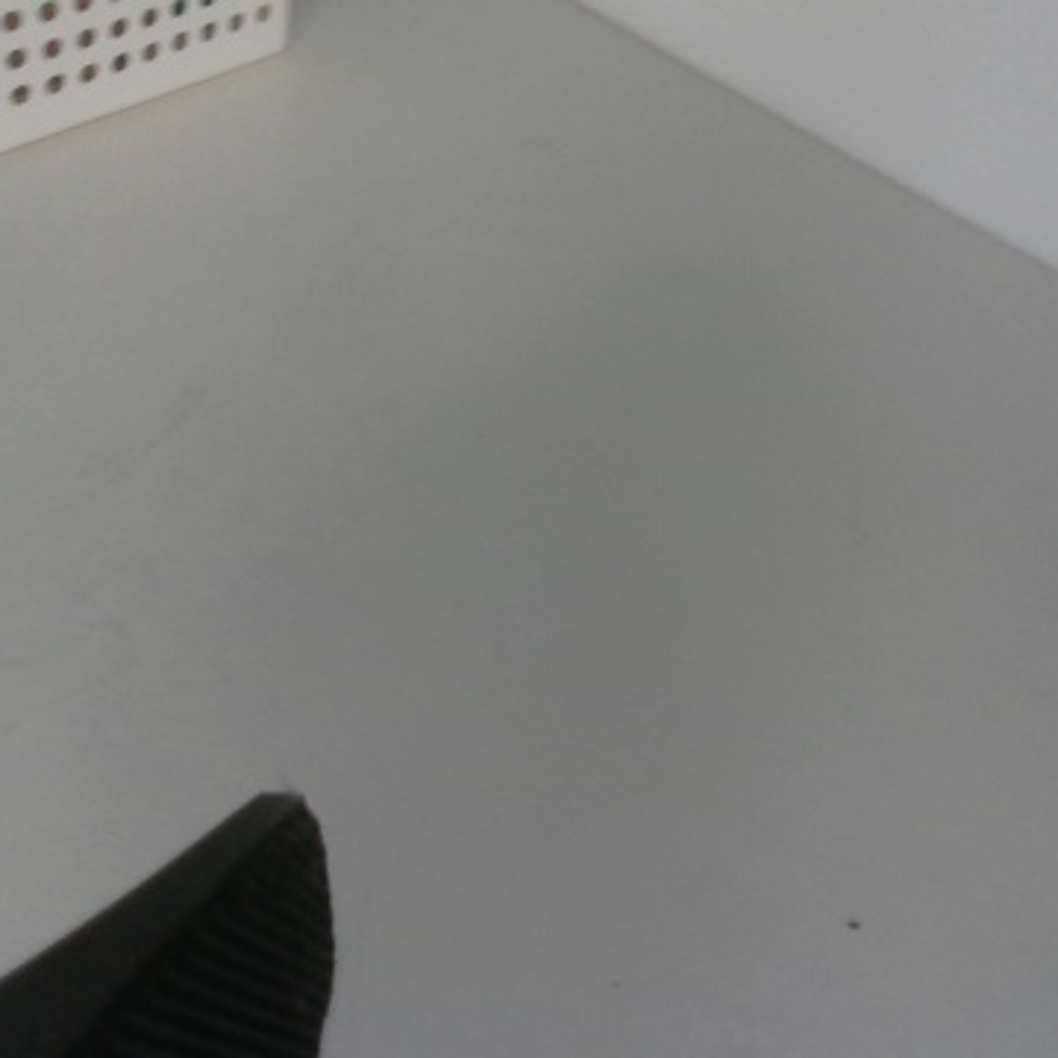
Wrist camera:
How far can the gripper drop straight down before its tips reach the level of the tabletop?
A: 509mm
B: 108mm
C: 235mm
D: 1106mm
C
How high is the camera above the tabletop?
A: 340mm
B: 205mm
A
